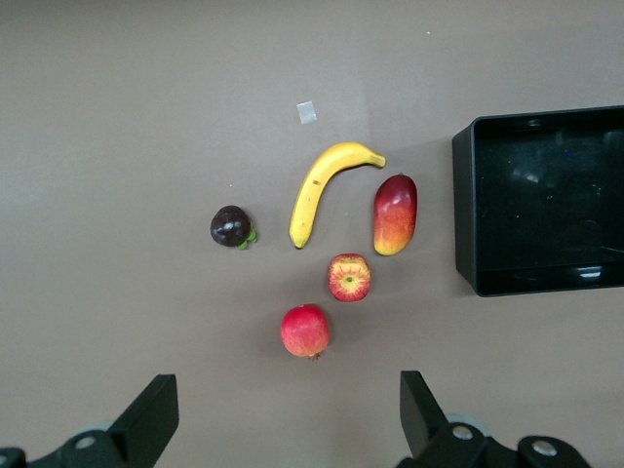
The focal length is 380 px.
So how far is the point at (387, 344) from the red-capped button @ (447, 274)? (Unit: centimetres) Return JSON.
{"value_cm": null}
Depth to the point at (376, 447), please. (Unit: centimetres) Return JSON.
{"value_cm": 65}
Measure how far the point at (96, 43) and the apple @ (350, 278) are from each other. (Unit: centimetres) Return JSON.
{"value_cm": 52}
